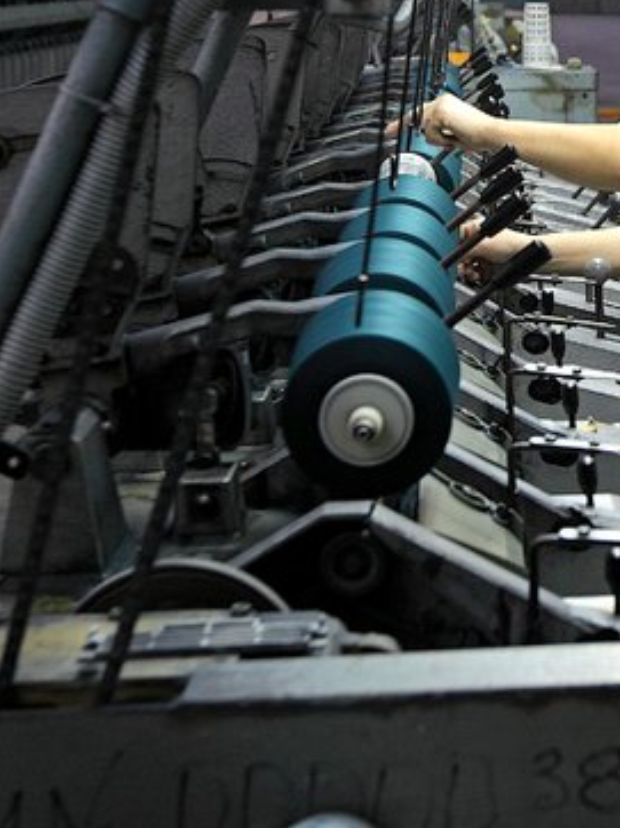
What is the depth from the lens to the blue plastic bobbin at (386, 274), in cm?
200.8
